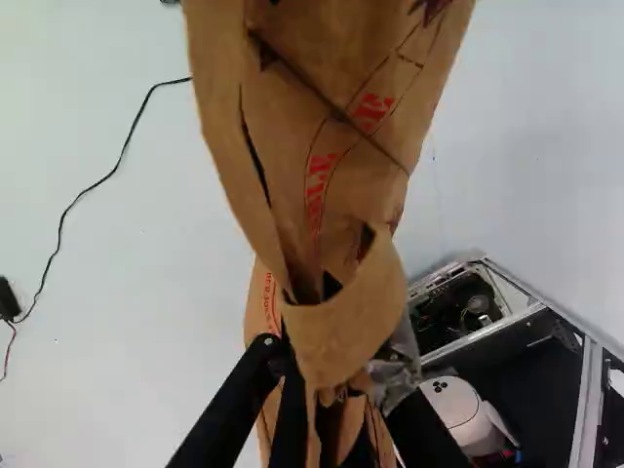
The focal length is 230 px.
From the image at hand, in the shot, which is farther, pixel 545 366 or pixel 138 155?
pixel 138 155

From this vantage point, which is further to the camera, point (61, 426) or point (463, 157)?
point (61, 426)

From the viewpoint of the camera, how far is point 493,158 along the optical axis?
0.617 metres

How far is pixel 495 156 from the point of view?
61.5 cm

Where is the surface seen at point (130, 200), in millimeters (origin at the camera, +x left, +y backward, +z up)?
(604, -738, 133)

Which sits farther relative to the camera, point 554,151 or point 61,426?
point 61,426

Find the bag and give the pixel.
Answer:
(322, 147)

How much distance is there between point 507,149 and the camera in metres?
0.608

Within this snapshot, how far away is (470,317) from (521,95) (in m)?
0.579

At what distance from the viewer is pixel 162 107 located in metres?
0.649

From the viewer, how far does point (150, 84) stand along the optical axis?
24.94 inches

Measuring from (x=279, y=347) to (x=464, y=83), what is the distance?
74.6cm

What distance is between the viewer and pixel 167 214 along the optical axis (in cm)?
74.2

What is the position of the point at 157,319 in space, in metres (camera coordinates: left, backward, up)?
(0.607, -0.866, -0.289)

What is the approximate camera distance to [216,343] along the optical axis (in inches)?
34.41

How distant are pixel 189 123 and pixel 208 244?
1.175 ft

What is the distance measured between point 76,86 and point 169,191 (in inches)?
15.16

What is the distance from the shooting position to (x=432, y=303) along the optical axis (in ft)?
2.107
